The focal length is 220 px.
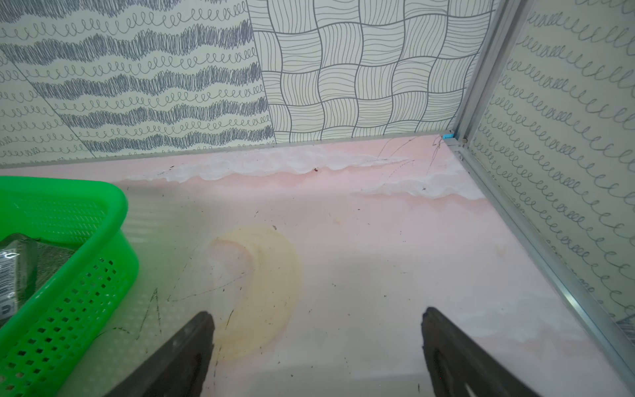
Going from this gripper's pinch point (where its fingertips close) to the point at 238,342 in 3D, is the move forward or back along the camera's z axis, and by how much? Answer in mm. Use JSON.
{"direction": "forward", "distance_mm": 126}

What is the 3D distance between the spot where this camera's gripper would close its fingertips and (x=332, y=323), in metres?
0.152

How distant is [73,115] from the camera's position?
0.434m

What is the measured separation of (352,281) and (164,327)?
207 millimetres

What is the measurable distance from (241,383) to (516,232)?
0.357 m

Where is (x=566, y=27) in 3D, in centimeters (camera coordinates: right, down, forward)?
(31.5, -19.4, 27.7)

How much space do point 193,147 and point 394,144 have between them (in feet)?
1.382

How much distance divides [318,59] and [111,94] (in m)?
0.385

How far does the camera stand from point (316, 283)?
256mm

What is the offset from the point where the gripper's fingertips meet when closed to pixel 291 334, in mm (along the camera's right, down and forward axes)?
(-24, 81, 128)

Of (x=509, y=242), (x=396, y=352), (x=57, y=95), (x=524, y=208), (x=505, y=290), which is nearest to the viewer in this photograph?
(x=396, y=352)

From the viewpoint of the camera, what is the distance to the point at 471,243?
275 millimetres

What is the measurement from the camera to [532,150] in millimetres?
334

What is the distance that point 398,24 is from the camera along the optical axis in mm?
353

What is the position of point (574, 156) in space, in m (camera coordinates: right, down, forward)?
(0.325, -0.044, 0.277)

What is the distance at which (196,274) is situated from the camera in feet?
0.899

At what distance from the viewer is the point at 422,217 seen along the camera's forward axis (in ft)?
1.008

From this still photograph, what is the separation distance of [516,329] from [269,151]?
0.413 m

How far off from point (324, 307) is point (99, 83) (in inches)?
20.45

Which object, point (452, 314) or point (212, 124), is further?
point (212, 124)

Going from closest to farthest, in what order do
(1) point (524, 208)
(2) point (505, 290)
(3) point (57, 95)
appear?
1. (2) point (505, 290)
2. (1) point (524, 208)
3. (3) point (57, 95)

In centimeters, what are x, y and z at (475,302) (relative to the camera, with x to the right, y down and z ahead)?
(16.8, 10.5, 23.1)

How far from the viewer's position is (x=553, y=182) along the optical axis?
0.306 metres

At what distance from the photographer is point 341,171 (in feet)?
1.261

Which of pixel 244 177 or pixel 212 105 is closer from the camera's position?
pixel 244 177

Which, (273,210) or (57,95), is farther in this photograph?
(57,95)

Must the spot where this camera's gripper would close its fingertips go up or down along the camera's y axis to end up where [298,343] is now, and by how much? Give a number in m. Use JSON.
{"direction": "down", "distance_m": 0.085}
